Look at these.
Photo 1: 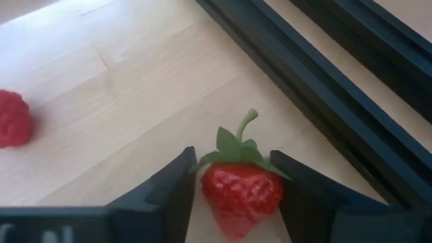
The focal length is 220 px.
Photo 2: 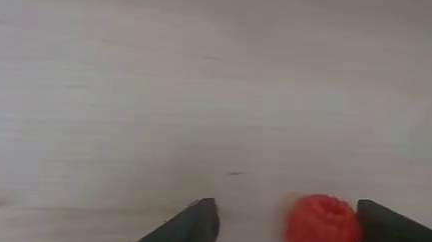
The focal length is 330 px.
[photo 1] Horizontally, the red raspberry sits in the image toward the left.
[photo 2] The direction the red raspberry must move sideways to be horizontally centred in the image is left.
